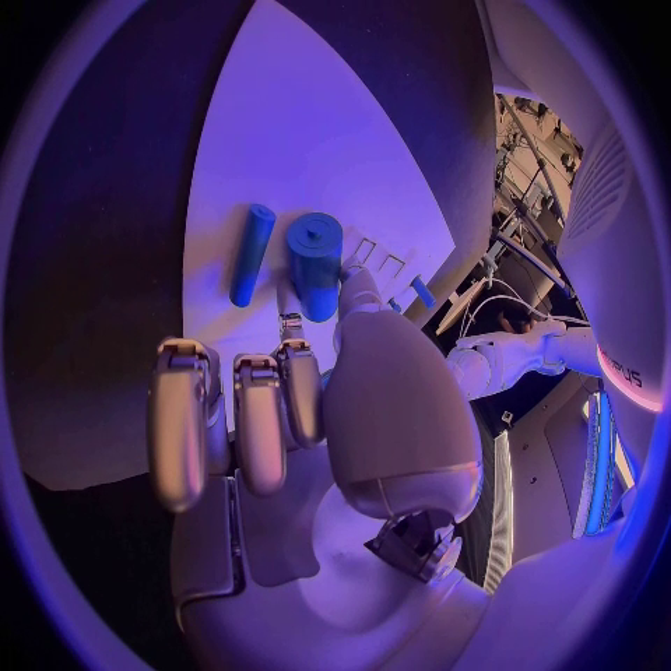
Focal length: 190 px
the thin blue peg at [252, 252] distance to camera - 0.089 metres
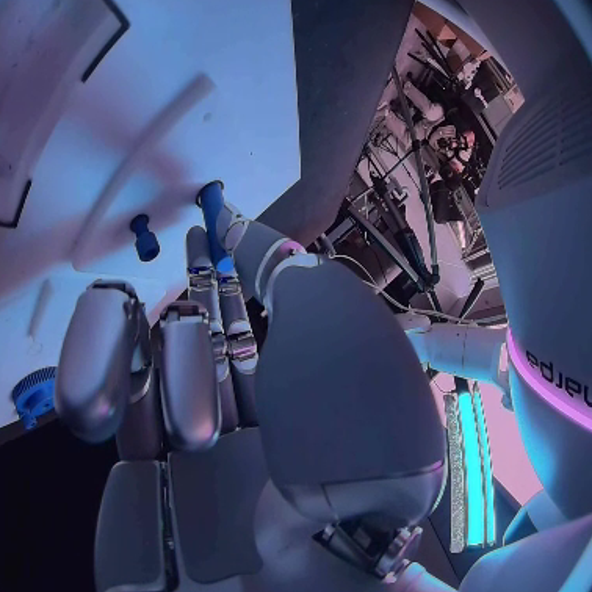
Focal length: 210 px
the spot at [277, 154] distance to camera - 0.169 metres
